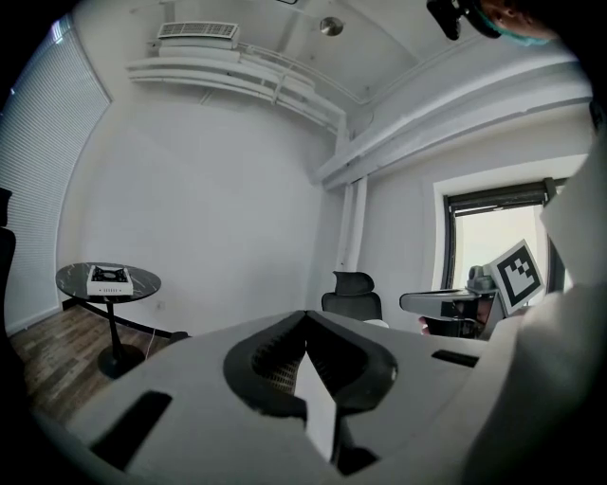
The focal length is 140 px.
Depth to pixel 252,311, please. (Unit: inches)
55 in or so.
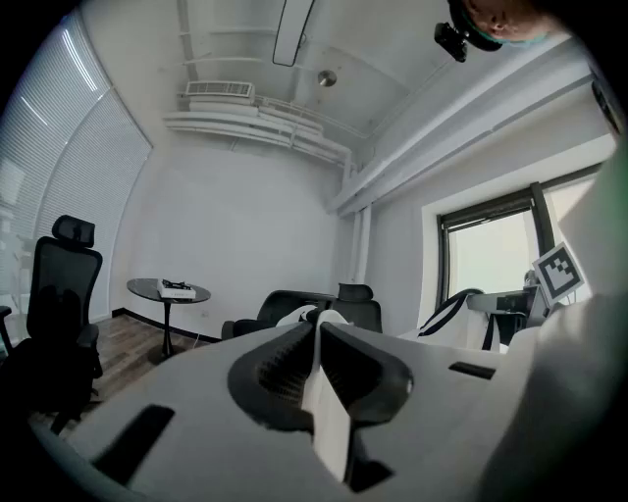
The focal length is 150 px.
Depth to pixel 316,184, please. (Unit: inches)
87 in or so.
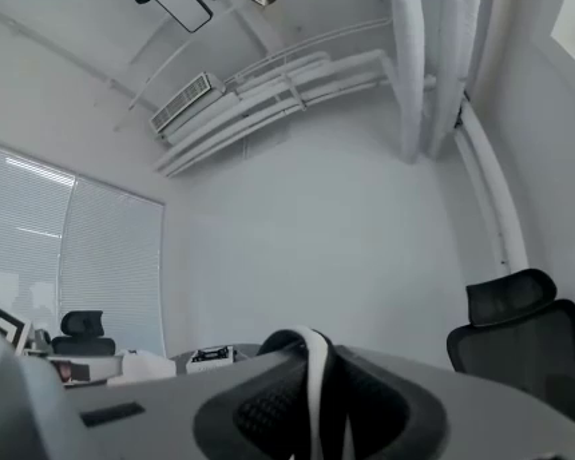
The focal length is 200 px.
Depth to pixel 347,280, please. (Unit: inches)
58 in or so.
